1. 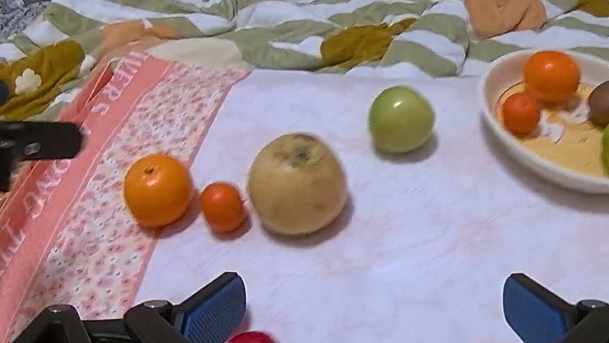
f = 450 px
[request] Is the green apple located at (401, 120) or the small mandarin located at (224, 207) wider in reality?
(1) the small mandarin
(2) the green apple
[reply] 2
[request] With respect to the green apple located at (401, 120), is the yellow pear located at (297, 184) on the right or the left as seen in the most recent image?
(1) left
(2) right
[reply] 1
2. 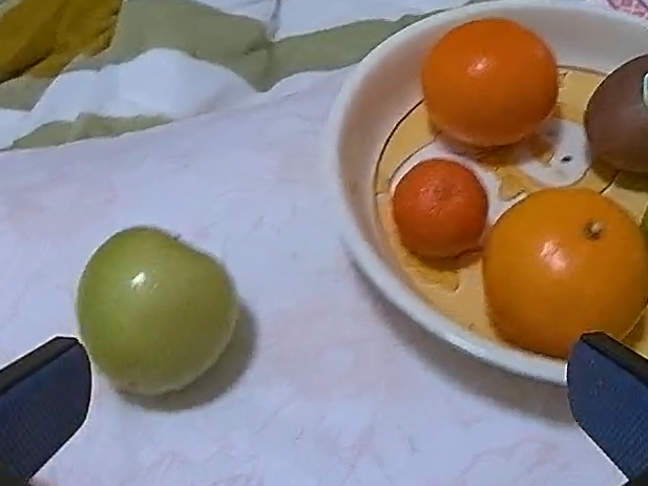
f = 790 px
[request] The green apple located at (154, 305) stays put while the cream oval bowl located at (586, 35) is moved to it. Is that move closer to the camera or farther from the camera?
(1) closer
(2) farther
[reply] 1
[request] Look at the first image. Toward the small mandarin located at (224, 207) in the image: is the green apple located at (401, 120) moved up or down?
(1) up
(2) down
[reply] 2
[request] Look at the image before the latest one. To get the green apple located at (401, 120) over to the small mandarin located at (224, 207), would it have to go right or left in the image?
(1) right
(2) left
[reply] 2
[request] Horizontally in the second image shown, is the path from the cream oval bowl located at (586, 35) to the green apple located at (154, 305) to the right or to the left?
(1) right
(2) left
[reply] 2
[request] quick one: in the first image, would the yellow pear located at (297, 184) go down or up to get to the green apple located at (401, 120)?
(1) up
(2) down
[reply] 1
